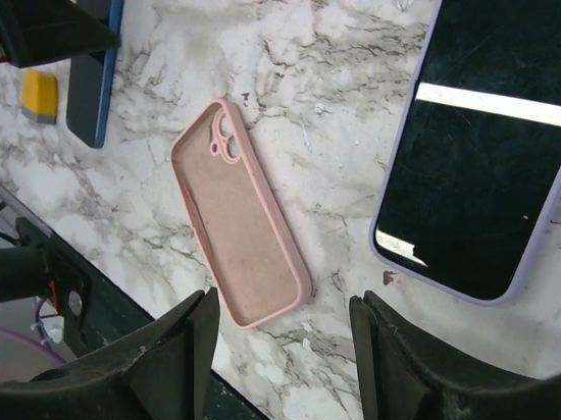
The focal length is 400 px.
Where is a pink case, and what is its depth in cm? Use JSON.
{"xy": [253, 259], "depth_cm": 27.8}
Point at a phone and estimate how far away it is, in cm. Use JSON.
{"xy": [511, 79], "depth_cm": 16.1}
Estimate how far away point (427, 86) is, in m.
0.182
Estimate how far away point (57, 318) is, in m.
0.508
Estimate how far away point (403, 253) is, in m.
0.199
